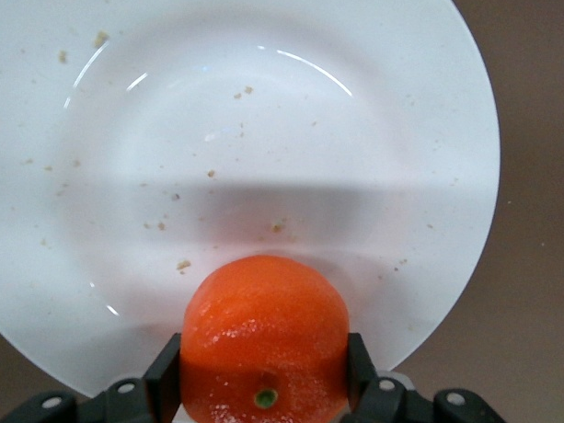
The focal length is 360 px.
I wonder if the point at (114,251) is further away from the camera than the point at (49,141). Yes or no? Yes
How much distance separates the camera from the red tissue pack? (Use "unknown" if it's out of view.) unknown
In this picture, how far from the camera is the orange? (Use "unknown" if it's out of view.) The orange lies at roughly 122 millimetres from the camera.
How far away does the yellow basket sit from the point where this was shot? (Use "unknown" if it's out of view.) unknown
